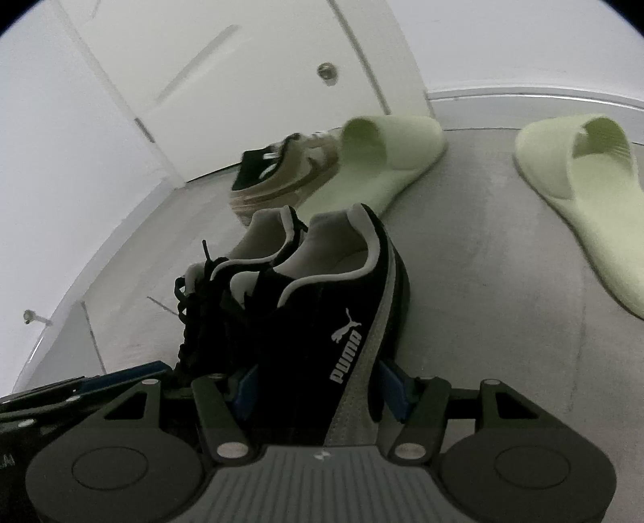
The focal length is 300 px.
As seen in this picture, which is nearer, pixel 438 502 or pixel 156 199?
pixel 438 502

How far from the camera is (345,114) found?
44.6cm

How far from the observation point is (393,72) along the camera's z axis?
338mm

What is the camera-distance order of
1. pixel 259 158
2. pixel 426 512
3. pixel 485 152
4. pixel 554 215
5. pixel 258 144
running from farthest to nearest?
pixel 258 144
pixel 259 158
pixel 485 152
pixel 554 215
pixel 426 512

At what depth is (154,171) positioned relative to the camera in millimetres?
885

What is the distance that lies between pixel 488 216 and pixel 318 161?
22.8 cm

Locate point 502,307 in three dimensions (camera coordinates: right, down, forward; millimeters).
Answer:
(126, 14, 177)

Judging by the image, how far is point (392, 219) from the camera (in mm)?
291

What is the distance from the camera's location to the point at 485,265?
0.672ft

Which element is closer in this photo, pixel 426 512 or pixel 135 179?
pixel 426 512

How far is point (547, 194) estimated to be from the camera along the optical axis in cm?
21.3

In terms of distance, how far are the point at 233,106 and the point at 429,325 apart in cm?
60.3

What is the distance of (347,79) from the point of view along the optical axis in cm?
38.8

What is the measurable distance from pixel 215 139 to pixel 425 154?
569 millimetres

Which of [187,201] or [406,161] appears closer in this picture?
[406,161]

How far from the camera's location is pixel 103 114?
0.670 metres

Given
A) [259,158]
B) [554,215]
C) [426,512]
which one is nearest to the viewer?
[426,512]

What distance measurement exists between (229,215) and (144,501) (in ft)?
1.705

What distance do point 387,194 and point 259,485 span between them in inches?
11.56

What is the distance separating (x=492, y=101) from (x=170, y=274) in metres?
0.565

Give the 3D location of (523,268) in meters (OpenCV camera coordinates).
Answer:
(0.153, -0.014, 0.185)

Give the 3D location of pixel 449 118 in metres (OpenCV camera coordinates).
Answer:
(0.188, -0.240, 0.349)

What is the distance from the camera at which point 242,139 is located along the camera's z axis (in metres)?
0.627
